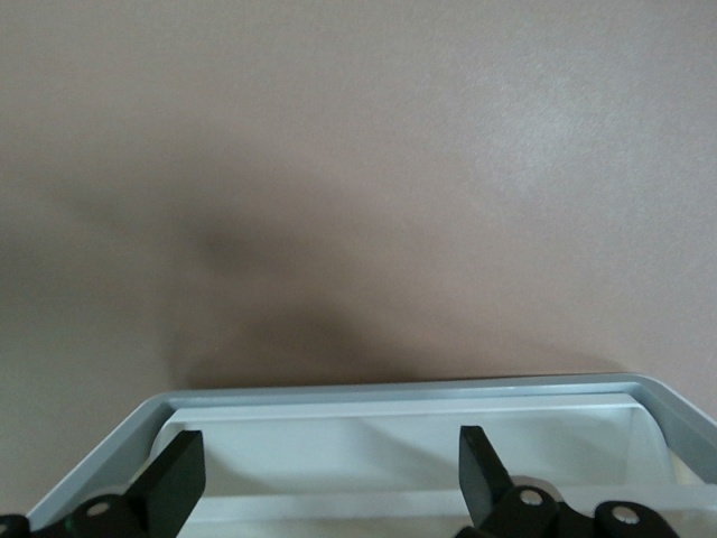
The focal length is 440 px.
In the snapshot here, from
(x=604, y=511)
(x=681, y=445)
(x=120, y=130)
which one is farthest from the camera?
(x=120, y=130)

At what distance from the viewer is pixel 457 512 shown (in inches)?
6.09

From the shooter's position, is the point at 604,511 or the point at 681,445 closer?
the point at 604,511

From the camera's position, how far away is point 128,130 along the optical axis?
223mm

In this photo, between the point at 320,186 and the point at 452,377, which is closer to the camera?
the point at 320,186

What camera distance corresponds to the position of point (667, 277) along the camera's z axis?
0.223 meters

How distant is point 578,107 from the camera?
20.4 cm

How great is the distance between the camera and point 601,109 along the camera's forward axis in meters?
0.204

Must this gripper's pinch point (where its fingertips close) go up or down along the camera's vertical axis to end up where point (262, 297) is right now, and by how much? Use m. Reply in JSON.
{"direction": "up", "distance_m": 0.049}

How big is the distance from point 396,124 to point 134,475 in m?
0.212

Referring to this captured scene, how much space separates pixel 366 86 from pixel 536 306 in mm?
143

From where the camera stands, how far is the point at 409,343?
0.243 m

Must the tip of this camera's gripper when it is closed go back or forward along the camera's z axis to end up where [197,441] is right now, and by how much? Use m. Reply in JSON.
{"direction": "back", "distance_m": 0.019}

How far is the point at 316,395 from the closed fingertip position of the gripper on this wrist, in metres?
0.075

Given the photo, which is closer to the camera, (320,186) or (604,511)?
(604,511)

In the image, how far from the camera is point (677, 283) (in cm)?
22.3

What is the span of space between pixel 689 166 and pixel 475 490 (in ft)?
0.617

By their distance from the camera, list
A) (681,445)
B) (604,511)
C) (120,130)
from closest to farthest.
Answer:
(604,511) < (681,445) < (120,130)

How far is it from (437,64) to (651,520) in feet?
0.624

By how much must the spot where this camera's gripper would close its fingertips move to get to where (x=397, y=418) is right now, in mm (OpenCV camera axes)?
(29, 13, 61)

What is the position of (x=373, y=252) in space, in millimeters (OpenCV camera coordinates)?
(6, -11, 231)

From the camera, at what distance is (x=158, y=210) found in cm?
23.3

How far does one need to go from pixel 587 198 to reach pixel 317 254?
140 millimetres

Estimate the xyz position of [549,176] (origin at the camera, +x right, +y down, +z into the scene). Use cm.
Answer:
(9.3, -4.8, 21.4)

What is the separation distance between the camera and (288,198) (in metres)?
0.226

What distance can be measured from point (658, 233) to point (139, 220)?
0.271 m

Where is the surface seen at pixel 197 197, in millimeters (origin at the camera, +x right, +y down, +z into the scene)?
(-87, -40, 230)
